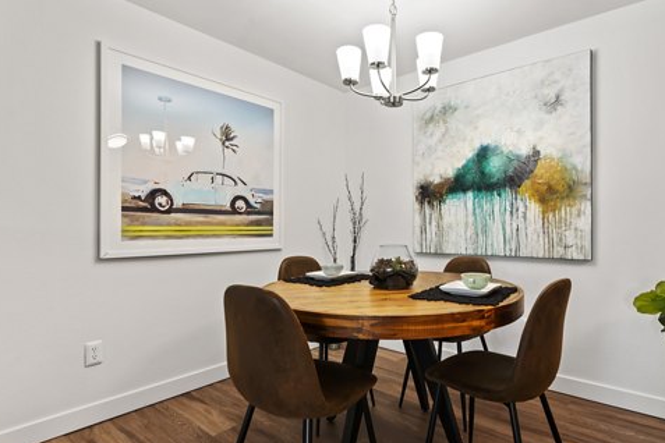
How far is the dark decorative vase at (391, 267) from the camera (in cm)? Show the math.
Edge pixels: (369, 270), (418, 270)
Real span ≈ 23.1 cm
Span in pixels = 418 - 369 = 49 px
Focal length ≈ 390 px
Distance from the camera = focal length × real span / span in pixels = 390 × 23.1 / 49 = 183.9 cm
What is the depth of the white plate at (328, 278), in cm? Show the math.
Edge pixels: (306, 274), (357, 274)
Real span ≈ 27.5 cm
Span in pixels = 357 - 306 = 51 px
Distance from the camera = focal length × real span / span in pixels = 390 × 27.5 / 51 = 210.3 cm
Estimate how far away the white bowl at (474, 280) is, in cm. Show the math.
Edge pixels: (461, 279), (491, 280)
Real span ≈ 12.9 cm
Span in pixels = √((491 - 461)² + (280 - 279)²) = 30 px
Distance from the camera = focal length × real span / span in pixels = 390 × 12.9 / 30 = 167.7 cm
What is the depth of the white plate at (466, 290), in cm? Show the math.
Edge pixels: (439, 285), (497, 288)
Real span ≈ 24.7 cm
Span in pixels = √((497 - 439)² + (288 - 285)²) = 58 px
Distance from the camera = focal length × real span / span in pixels = 390 × 24.7 / 58 = 166.1 cm
